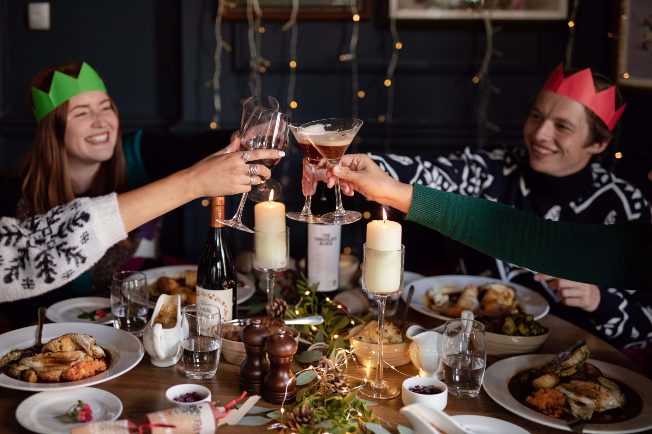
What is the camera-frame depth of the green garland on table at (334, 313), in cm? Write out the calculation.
Opposite edges: (299, 275), (371, 318)
True size across the view ≈ 21.3 cm
Apparent size = √((371 - 299)² + (318 - 275)²) = 84 px
Focal length ≈ 560 px
Depth = focal length × true size / apparent size = 560 × 21.3 / 84 = 142.0 cm
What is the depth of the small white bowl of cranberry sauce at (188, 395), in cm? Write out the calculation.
Opposite edges: (165, 394), (211, 394)
True size across the view ≈ 8.5 cm
Apparent size = 211 - 165 = 46 px
Depth = focal length × true size / apparent size = 560 × 8.5 / 46 = 103.5 cm
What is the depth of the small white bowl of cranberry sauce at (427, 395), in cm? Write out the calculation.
Opposite edges: (401, 393), (447, 393)
True size across the view ≈ 8.7 cm
Apparent size = 447 - 401 = 46 px
Depth = focal length × true size / apparent size = 560 × 8.7 / 46 = 105.9 cm
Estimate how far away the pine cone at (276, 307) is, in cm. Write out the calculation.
Opposite edges: (265, 307), (288, 307)
True size across the view ≈ 5.8 cm
Apparent size = 288 - 265 = 23 px
Depth = focal length × true size / apparent size = 560 × 5.8 / 23 = 141.2 cm
